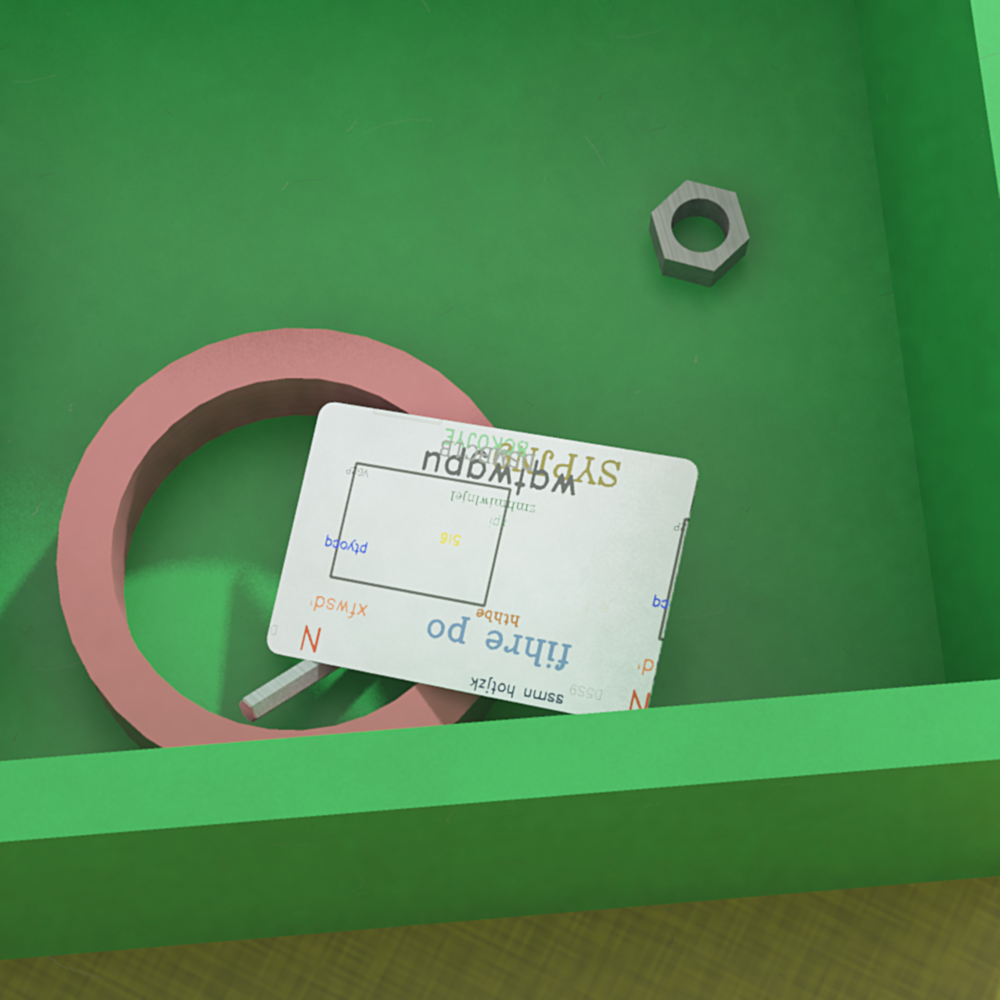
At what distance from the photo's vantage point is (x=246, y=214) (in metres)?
0.666

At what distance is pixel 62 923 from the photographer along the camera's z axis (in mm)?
584

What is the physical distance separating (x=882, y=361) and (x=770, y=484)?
3.8 cm

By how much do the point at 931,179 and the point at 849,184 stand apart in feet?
0.210

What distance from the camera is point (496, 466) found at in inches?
24.08

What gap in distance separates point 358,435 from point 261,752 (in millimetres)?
129

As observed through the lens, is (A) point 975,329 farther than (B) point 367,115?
No

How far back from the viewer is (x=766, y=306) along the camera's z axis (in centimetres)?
66.1

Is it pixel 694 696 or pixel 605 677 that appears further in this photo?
pixel 694 696

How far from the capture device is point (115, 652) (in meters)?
0.611

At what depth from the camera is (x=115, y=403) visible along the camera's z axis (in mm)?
653

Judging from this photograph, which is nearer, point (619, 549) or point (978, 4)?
point (978, 4)

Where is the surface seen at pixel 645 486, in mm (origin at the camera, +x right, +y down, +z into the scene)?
(29, -3, 598)

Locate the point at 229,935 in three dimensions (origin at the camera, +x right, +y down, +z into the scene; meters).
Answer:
(-0.056, 0.089, 0.614)

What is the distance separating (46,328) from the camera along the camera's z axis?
2.158ft

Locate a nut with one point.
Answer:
[706, 207]

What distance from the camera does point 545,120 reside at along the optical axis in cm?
67.4

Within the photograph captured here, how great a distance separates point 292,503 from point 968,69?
0.582 ft
